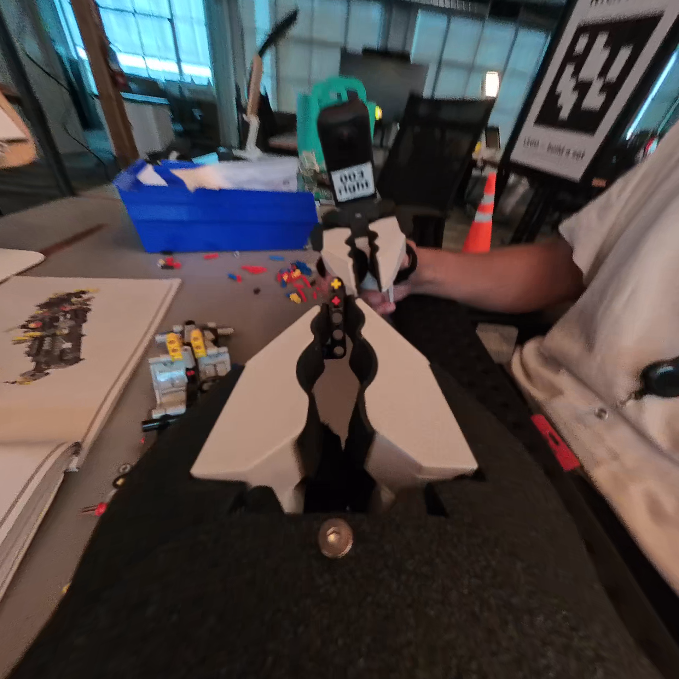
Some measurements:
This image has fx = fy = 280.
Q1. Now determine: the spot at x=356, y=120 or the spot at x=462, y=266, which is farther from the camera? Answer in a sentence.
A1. Comparing the spot at x=356, y=120 with the spot at x=462, y=266, the object at greater depth is the spot at x=462, y=266.

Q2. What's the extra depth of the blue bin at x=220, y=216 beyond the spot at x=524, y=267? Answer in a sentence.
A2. The blue bin at x=220, y=216 is farther from the camera than the spot at x=524, y=267 by 2.6 inches.

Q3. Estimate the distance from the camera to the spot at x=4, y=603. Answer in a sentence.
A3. Looking through the camera, the spot at x=4, y=603 is about 5.5 inches away.

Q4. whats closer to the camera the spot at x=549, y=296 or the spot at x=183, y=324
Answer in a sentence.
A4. The spot at x=549, y=296 and the spot at x=183, y=324 differ in depth, and the closer of them is the spot at x=183, y=324.

